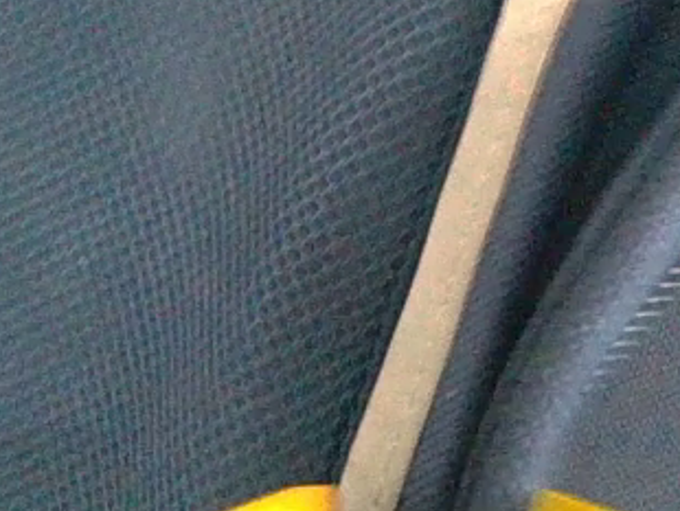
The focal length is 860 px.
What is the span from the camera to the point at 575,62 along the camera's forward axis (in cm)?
8.1

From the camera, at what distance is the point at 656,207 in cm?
6.6

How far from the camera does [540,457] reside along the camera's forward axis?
69 mm

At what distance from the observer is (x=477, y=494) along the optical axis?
0.235 feet

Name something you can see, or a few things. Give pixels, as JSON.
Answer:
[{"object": "bag", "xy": [165, 229]}]

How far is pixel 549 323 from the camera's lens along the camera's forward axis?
6.9 centimetres
